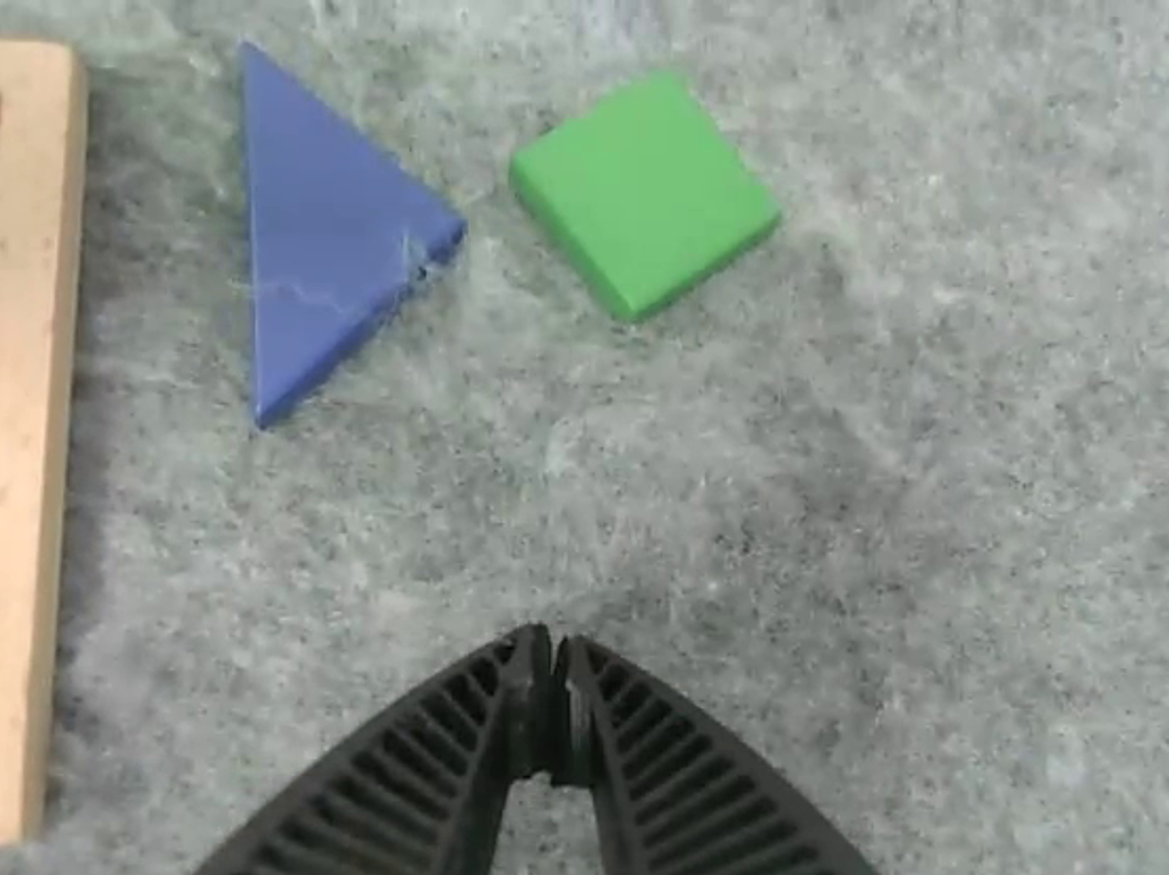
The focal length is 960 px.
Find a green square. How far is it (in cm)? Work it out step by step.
Position in the image: (648, 192)
Edges: (583, 115), (704, 277)
Apparent span = sqrt((704 - 583)^2 + (277 - 115)^2) = 202 px
Real span: about 3.7 cm
Depth = focal length * real span / apparent span = 960 * 3.7 / 202 = 17.6 cm
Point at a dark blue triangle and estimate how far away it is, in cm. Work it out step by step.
Position in the image: (319, 232)
Edges: (250, 235), (465, 228)
Apparent span = sqrt((465 - 250)^2 + (235 - 228)^2) = 215 px
Real span: about 3.6 cm
Depth = focal length * real span / apparent span = 960 * 3.6 / 215 = 16.1 cm
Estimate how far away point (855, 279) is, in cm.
18.8
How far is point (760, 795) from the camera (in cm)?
9.7
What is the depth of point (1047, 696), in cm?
17.5
